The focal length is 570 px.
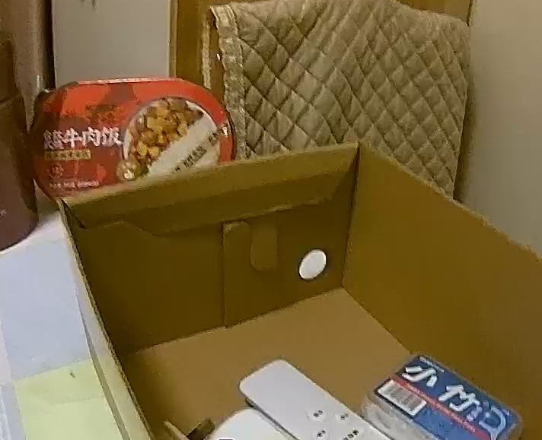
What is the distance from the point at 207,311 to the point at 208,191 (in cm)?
9.4

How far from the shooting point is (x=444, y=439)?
279 mm

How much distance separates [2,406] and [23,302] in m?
0.12

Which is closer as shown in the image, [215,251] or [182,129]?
[215,251]

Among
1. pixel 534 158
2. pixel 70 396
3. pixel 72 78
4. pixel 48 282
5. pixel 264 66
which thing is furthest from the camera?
pixel 72 78

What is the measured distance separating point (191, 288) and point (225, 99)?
12.43 inches

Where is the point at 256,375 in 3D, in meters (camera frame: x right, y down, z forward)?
(-0.010, 0.097, 0.350)

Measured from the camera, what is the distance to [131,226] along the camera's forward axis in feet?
1.12

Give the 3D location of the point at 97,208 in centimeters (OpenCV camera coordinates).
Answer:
(-10.2, -0.9, 32.6)

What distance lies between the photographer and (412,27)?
2.445 feet

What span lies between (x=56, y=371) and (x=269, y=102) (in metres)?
0.42

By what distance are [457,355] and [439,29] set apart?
57.0 cm

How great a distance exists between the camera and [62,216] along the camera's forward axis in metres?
0.30

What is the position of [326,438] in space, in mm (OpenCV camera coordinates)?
(30, 122, 302)

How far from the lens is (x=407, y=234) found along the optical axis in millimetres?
375

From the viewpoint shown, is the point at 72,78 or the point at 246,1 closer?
the point at 246,1

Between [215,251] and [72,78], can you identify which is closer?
[215,251]

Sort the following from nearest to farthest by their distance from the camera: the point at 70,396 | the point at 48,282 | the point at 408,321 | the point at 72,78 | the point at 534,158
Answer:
the point at 70,396 → the point at 408,321 → the point at 48,282 → the point at 534,158 → the point at 72,78

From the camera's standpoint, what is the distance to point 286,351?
39.6cm

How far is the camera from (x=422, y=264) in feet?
1.21

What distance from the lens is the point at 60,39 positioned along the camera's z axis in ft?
3.96

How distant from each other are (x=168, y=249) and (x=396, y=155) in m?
0.52

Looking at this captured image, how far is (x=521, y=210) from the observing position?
34.22 inches
